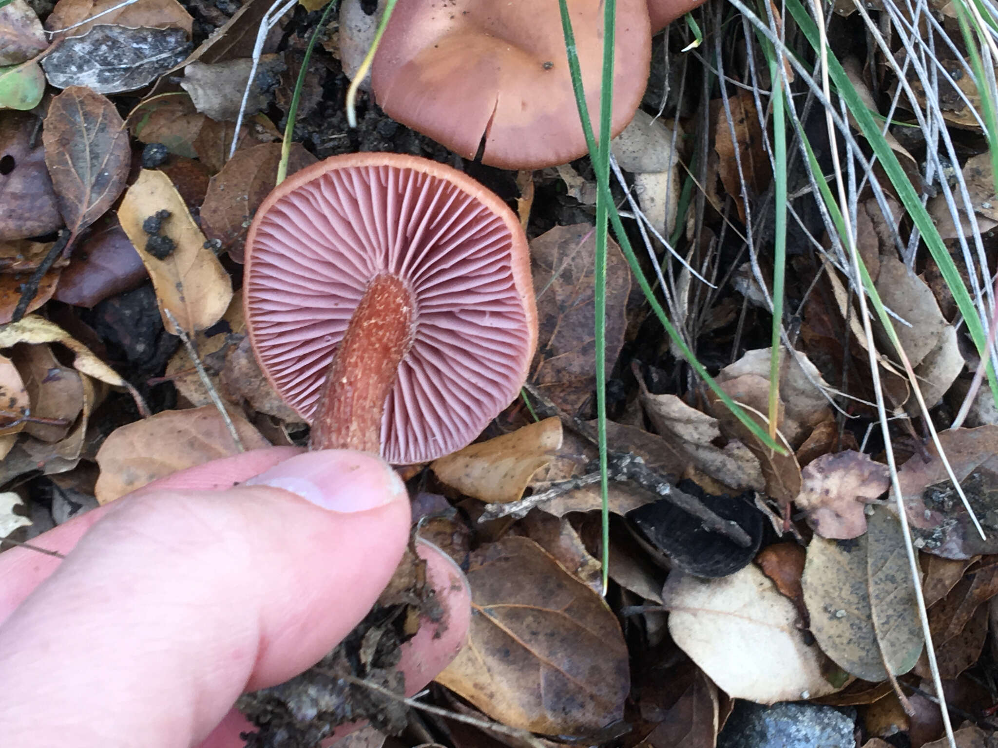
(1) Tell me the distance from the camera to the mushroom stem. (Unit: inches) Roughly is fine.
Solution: 5 in
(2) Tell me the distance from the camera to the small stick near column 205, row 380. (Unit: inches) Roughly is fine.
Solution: 5 in
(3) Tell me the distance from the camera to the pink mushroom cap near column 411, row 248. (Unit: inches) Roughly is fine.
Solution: 5 in
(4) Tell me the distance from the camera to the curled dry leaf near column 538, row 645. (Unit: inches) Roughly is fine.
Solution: 5 in
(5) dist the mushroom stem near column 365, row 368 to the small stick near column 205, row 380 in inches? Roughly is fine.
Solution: 1 in
